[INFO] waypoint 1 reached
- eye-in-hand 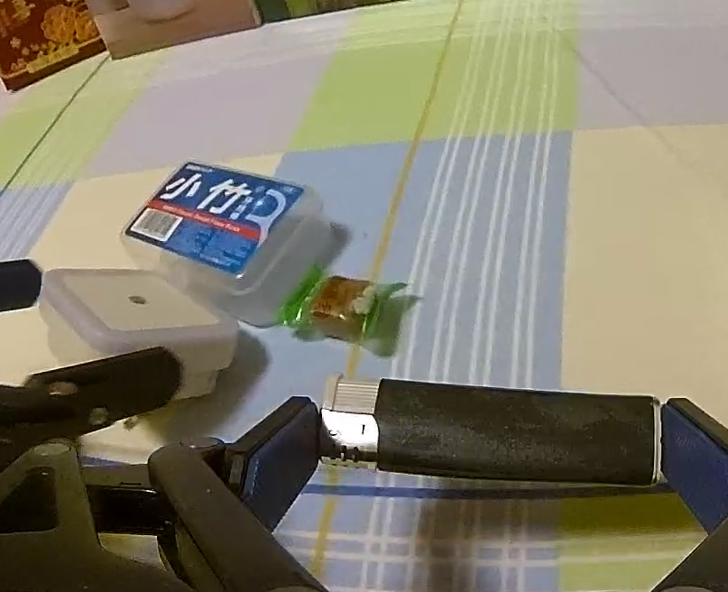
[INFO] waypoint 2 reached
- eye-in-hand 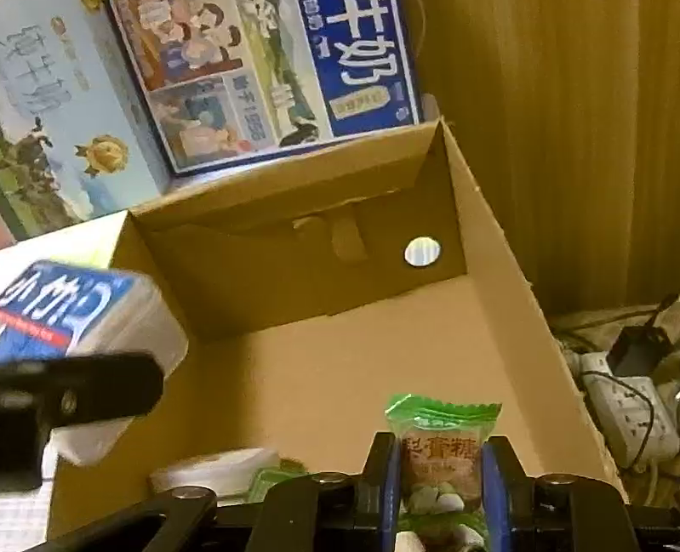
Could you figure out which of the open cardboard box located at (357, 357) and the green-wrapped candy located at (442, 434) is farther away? the open cardboard box
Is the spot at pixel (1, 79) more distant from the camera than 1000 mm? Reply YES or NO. NO
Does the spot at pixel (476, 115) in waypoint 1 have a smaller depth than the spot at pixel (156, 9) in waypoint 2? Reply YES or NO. YES
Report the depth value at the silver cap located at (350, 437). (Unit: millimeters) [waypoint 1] approx. 140 mm
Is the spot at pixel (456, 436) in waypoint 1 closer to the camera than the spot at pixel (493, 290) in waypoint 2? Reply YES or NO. YES
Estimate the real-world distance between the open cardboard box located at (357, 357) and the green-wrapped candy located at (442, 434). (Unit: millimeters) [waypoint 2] approx. 289 mm
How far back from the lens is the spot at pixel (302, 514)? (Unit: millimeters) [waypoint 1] approx. 214 mm
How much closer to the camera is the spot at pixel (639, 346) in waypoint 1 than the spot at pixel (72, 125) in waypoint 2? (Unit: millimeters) 379 mm
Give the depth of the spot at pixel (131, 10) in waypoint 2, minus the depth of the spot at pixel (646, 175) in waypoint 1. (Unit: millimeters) 297 mm
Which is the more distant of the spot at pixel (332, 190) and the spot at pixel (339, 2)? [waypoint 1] the spot at pixel (339, 2)
